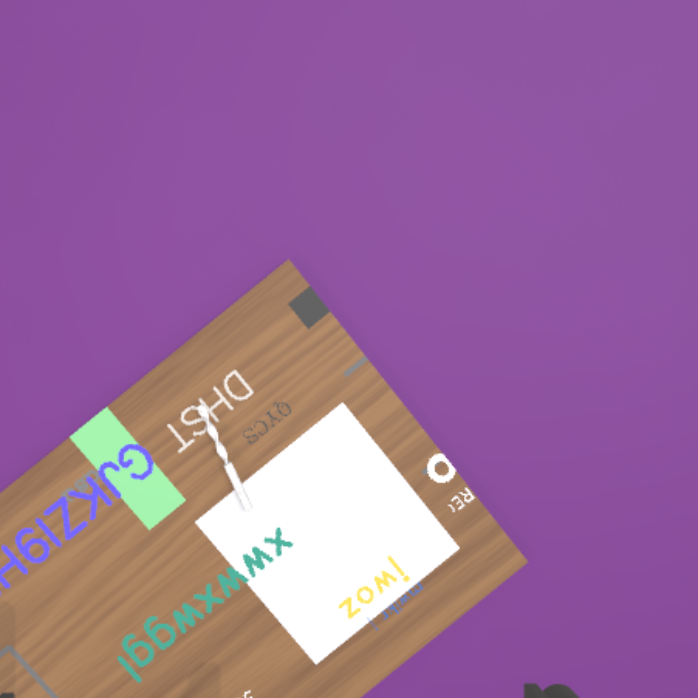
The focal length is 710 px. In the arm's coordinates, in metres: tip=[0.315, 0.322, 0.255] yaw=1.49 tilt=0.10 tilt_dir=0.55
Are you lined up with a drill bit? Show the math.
Drill bit: pixel (228, 465)
Where the gripper would land: (239, 470)
Error right in the image ≈ -0.005 m
Error up in the image ≈ 0.004 m
Image right, in the arm's axes = (cos(yaw), sin(yaw)) = (cos(1.49), sin(1.49)) = (0.081, 0.997)
Image up, in the arm's axes = (-sin(yaw), cos(yaw)) = (-0.997, 0.081)
Move = error right × image right + error up × image up = -0.005 × (0.081, 0.997) + 0.004 × (-0.997, 0.081) = (-0.004, -0.005) m
New position = tip + move = (0.315, 0.322) + (-0.004, -0.005) = (0.311, 0.317) m
Length of the move = √((-0.004)² + (-0.005)²) = 0.006 m
Lined up (within 0.02 m)? 0.006 < 0.02, so yes
